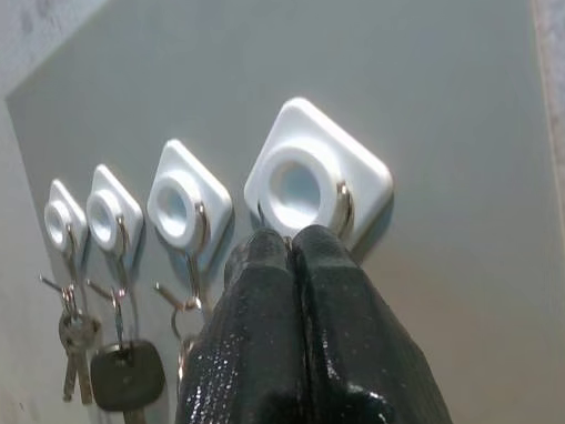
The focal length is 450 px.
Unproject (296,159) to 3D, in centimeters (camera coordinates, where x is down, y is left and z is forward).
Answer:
(-1.5, -0.4, 12.8)

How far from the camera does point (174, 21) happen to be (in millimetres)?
163

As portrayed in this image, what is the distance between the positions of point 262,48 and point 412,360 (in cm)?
11.0

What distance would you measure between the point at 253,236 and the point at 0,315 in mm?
426

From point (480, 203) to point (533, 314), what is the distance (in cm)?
2.9

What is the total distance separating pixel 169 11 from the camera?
0.538 ft

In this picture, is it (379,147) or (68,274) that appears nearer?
(379,147)

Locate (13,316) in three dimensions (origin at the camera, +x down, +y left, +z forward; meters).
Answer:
(0.095, 0.242, 0.390)

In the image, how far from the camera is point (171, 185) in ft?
0.554

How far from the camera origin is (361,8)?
0.397 ft

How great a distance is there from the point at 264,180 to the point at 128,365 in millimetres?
128

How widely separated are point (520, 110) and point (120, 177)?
16.7cm

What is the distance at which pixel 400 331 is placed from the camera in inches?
2.65

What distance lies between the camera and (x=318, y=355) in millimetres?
63

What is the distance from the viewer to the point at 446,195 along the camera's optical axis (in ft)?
0.381

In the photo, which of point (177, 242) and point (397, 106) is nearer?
point (397, 106)

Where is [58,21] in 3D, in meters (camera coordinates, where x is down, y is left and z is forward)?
(-0.096, 0.114, 0.223)

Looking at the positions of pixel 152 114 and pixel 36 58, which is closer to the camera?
pixel 152 114

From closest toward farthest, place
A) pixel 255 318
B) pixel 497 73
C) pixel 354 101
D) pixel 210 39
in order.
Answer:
pixel 255 318 → pixel 497 73 → pixel 354 101 → pixel 210 39

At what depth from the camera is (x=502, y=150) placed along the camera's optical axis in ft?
0.347

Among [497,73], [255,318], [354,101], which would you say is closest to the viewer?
[255,318]

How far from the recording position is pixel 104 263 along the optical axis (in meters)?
0.236
